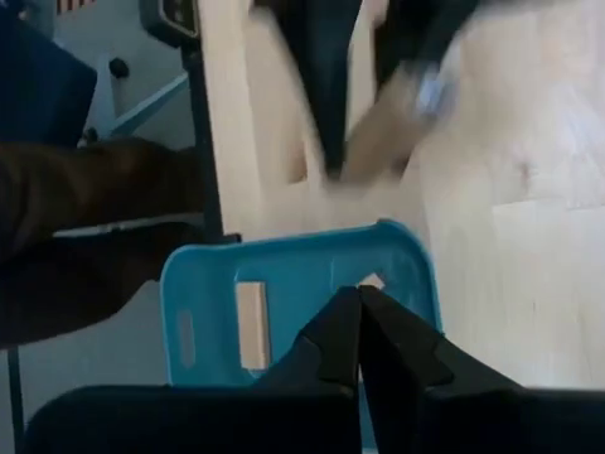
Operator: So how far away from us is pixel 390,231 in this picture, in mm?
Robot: Roughly 280 mm.
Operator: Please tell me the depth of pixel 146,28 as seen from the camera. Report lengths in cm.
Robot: Roughly 35.7 cm.
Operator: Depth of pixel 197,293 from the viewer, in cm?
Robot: Roughly 34.1 cm.
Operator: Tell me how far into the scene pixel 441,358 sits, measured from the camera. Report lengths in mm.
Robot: Roughly 64 mm.
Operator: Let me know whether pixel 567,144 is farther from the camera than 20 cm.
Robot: Yes.
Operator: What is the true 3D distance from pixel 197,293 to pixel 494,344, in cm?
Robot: Roughly 23.5 cm.
